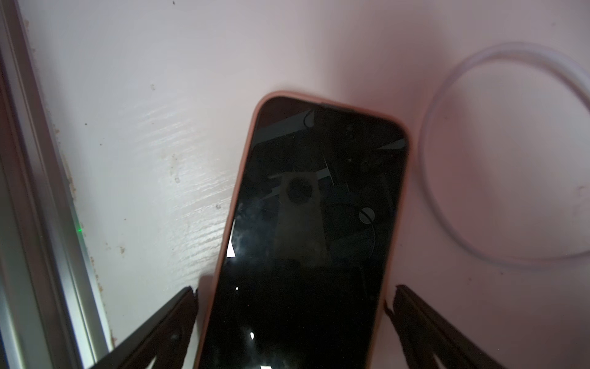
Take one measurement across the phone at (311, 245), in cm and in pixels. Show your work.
True size: about 7.3 cm
Edge pixels: (226, 226), (387, 262)
Size in pixels = sqrt((387 - 226)^2 + (262 - 226)^2) = 165 px
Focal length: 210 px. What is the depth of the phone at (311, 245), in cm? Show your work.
Depth = focal length * true size / size in pixels = 210 * 7.3 / 165 = 9.3 cm
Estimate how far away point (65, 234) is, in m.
0.103
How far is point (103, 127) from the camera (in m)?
0.105
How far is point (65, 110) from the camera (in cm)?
10.6
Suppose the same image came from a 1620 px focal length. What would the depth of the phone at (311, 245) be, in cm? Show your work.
Depth = focal length * true size / size in pixels = 1620 * 7.3 / 165 = 71.7 cm
